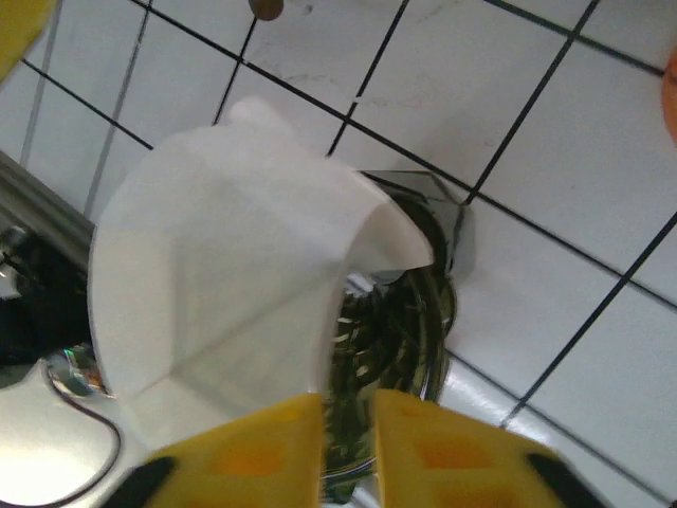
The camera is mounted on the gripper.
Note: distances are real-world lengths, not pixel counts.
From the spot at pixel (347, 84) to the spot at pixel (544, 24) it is 0.12 m.
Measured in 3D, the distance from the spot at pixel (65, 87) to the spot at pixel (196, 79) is 0.15 m.
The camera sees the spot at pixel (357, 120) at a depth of 0.29 m.
